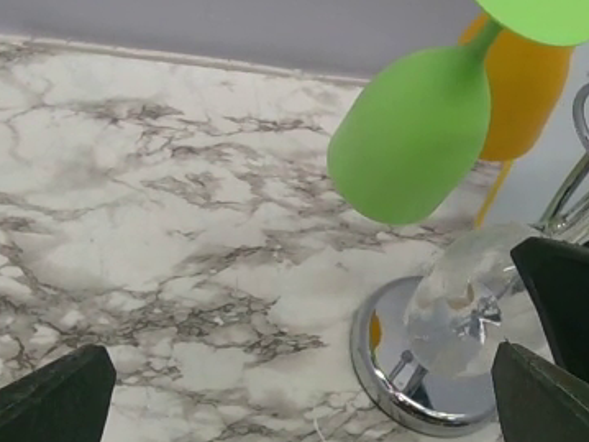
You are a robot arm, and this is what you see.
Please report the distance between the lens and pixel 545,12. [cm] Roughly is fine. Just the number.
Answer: 27
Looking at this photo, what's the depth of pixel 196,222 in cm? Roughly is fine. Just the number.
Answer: 58
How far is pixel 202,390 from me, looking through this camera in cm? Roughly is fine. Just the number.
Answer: 49
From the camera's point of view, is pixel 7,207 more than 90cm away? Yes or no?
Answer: No
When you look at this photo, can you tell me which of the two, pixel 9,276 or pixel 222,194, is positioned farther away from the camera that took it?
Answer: pixel 222,194
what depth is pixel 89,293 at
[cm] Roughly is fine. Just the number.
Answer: 51
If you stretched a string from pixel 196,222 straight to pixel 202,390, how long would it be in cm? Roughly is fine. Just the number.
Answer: 16
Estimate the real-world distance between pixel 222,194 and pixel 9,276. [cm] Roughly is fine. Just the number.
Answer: 20
